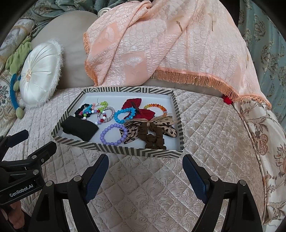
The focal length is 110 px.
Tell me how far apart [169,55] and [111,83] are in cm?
26.4

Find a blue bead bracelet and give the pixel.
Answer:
(125,115)

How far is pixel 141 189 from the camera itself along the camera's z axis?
0.182 m

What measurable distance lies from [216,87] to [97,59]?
20.42 inches

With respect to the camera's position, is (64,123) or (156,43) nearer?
(64,123)

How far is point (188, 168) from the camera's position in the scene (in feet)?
0.316

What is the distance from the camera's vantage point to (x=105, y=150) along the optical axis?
0.738ft

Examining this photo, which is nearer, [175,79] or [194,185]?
[194,185]

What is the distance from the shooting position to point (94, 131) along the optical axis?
25.5 centimetres

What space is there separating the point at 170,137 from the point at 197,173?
0.185 meters

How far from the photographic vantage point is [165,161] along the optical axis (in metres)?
0.223

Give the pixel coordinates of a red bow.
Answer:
(137, 106)

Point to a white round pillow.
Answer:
[39,75]

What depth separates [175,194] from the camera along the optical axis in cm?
17.2

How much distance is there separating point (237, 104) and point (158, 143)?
493 mm

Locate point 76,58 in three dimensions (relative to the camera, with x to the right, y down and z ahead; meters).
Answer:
(-0.335, -0.340, 0.393)

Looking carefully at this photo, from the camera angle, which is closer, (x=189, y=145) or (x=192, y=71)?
(x=189, y=145)

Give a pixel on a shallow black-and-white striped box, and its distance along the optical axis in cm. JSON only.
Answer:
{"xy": [114, 149], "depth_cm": 21.3}

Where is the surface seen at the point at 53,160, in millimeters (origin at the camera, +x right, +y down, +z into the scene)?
(-233, 87, 203)

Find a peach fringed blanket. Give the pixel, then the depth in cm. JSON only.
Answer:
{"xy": [160, 44], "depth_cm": 30.9}

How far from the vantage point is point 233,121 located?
322mm

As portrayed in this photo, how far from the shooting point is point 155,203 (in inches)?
6.31

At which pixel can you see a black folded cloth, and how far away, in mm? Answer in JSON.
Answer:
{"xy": [80, 128], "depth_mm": 243}
